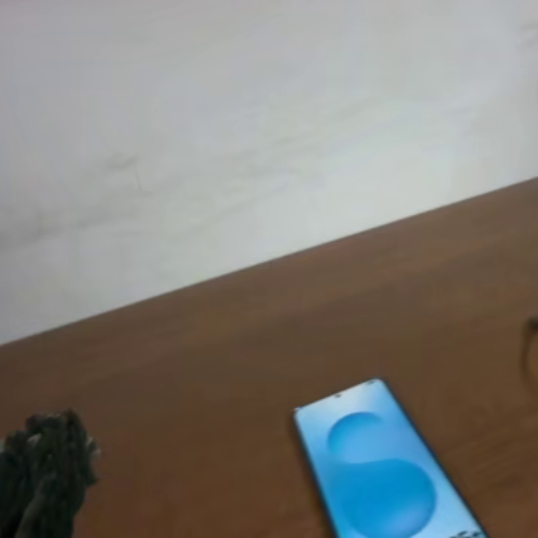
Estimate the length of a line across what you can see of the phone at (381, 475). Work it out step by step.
True span ~ 7.3 cm
Endpoints: (324, 498), (433, 456)
Span in pixels = sqrt((433 - 324)**2 + (498 - 456)**2) = 117 px
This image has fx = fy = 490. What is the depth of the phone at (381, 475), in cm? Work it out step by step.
Distance = focal length * true span / span in pixels = 490 * 7.3 / 117 = 30.6 cm
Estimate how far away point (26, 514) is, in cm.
7.8
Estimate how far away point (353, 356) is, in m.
0.430
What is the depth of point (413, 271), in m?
0.542
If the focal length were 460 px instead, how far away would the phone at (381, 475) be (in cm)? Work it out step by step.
Distance = focal length * true span / span in pixels = 460 * 7.3 / 117 = 28.7 cm
